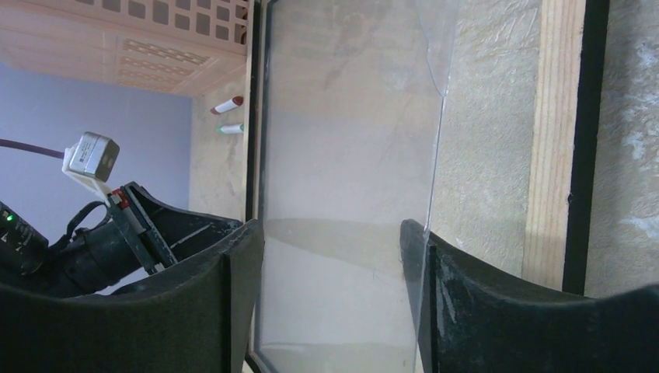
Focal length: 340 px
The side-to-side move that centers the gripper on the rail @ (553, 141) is 0.081 meters to the right.
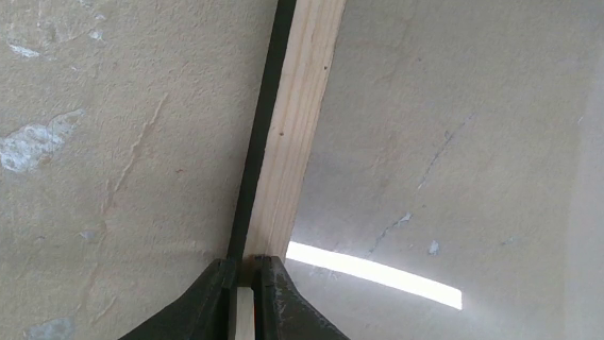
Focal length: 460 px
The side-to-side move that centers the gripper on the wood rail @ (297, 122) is 0.015 meters to the right.
